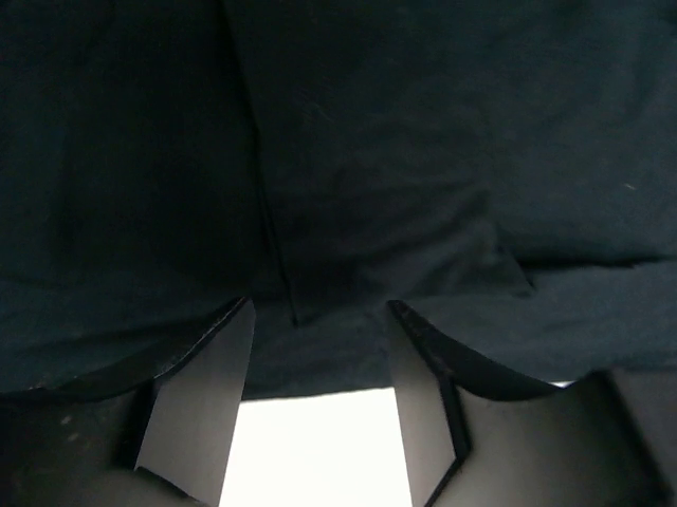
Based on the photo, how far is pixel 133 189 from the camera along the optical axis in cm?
12.3

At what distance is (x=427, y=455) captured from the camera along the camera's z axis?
8.8 centimetres

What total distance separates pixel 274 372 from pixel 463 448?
0.15 meters

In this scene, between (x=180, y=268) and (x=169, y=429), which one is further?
(x=180, y=268)

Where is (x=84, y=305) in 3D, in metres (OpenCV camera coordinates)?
(-0.086, 0.016, 0.140)

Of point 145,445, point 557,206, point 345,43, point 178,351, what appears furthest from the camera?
point 557,206

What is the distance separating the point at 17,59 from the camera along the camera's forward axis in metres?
0.10

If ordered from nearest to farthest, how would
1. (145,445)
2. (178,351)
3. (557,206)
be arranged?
(145,445)
(178,351)
(557,206)

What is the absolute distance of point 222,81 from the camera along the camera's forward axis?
0.375ft

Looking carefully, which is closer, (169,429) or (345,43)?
(169,429)

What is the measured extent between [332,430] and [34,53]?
0.23 m

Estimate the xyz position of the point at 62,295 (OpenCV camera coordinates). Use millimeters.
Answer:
(-89, 12, 135)

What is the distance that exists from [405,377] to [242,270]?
75 millimetres

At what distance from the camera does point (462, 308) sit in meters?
0.22

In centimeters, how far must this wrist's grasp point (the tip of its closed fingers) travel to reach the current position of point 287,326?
3.9

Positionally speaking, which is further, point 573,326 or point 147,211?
point 573,326

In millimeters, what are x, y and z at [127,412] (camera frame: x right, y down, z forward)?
(-31, 23, 62)

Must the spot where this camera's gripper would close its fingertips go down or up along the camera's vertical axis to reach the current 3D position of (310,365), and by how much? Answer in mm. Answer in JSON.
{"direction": "down", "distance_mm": 36}

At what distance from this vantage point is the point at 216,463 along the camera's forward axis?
0.11 m

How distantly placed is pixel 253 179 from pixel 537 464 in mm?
113

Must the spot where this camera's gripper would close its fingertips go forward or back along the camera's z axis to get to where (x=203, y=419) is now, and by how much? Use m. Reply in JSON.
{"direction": "back", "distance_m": 0.053}

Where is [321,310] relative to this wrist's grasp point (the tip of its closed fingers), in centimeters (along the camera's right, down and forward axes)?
(0.0, 0.5, 3.5)

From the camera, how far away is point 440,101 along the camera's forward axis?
14.4 centimetres

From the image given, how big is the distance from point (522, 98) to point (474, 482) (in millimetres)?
140

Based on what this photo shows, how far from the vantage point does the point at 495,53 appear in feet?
0.46

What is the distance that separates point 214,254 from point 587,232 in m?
0.19

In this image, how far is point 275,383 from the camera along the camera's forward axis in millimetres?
207
